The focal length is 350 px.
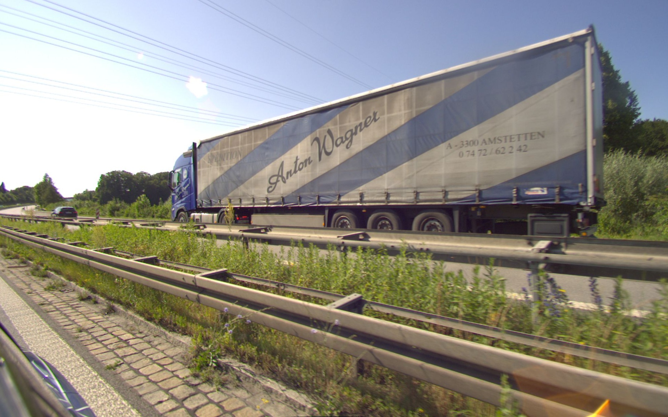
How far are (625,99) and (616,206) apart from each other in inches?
71.2

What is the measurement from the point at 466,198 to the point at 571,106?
94.0 inches

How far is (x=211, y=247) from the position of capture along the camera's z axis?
9.90 m

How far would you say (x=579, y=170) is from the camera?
6.08 metres

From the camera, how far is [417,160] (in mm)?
8105

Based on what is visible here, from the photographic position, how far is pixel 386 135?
8.61 metres

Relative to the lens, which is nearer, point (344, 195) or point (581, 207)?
point (581, 207)

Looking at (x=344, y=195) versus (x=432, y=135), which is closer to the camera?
(x=432, y=135)

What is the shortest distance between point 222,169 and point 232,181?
1612 mm

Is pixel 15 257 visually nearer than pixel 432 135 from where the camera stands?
No

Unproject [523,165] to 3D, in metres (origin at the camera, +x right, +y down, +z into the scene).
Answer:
(3.71, -0.76, 6.60)

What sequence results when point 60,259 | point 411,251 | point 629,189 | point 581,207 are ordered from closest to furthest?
1. point 411,251
2. point 629,189
3. point 581,207
4. point 60,259

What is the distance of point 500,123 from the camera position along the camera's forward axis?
690 centimetres

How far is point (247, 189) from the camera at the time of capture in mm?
12306

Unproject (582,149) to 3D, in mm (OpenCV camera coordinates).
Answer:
(4394, -976, 6018)

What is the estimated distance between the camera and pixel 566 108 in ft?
20.2

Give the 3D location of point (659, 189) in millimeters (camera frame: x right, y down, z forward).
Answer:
(5138, -275, 5388)

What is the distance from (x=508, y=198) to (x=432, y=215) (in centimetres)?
165

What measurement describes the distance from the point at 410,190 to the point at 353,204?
1746 mm

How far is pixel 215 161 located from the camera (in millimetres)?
13822

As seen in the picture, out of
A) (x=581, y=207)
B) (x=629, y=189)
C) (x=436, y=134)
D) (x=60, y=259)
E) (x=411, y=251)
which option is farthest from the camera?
(x=60, y=259)

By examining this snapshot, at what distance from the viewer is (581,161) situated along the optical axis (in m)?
6.00

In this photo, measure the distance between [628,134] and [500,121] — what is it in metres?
1.99
